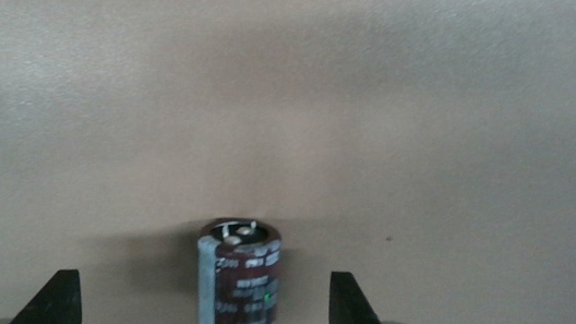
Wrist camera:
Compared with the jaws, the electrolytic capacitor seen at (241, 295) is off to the right.
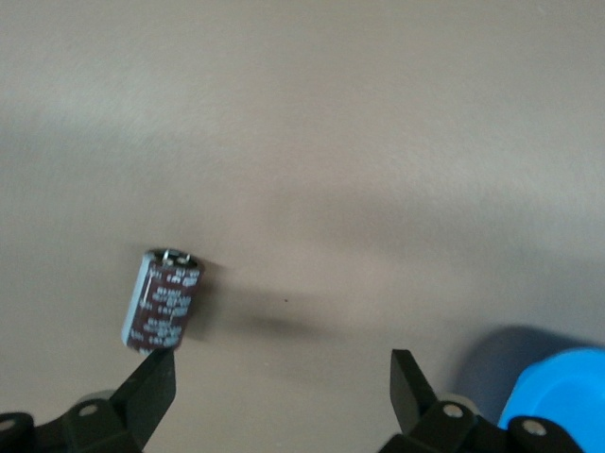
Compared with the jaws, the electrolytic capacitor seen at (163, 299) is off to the left.
